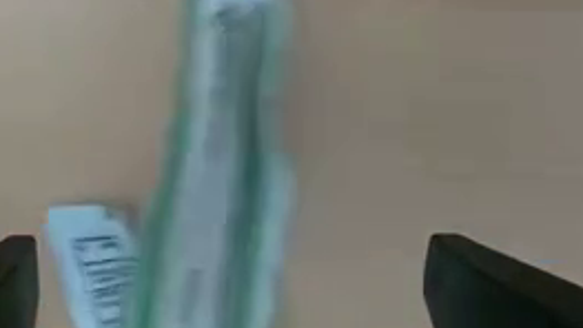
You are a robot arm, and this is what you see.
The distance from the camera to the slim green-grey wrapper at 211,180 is 0.145 m.
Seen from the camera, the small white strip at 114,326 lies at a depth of 0.157 m.
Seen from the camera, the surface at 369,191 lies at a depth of 0.151 m.
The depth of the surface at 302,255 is 0.158 m.
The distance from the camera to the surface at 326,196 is 0.152 m.
